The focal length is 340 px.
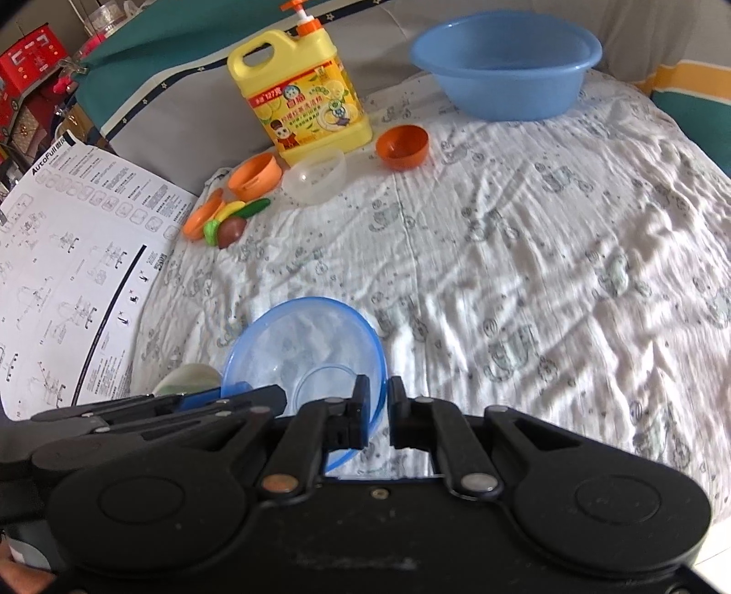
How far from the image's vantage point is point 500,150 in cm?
35.7

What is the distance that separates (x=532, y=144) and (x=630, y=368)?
28.3 cm

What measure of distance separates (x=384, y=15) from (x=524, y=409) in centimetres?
61.1

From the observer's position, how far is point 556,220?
27.3 centimetres

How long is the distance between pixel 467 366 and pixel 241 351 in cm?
15.3

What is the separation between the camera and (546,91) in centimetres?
30.9

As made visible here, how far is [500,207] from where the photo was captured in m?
0.308

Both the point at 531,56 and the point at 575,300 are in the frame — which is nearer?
the point at 575,300

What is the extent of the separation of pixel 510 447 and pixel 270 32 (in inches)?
19.91

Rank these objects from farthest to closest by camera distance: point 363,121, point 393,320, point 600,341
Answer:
point 363,121
point 393,320
point 600,341

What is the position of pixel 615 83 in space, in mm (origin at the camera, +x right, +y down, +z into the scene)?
(377, -348, 356)

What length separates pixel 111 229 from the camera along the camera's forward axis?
52.5 centimetres

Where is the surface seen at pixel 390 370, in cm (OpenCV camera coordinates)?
(0.9, 5.2, 25.3)

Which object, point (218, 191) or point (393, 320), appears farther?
point (218, 191)

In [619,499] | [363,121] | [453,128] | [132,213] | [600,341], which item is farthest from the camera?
[132,213]

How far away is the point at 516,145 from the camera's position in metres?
0.351

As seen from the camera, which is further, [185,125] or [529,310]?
[185,125]

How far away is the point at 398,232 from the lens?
340 mm

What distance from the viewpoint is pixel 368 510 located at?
50 mm

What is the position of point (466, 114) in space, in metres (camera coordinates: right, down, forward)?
(0.124, -0.264, 0.417)

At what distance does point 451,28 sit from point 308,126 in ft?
0.957

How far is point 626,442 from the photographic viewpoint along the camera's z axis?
0.521 ft

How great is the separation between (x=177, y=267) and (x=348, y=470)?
45.7 cm
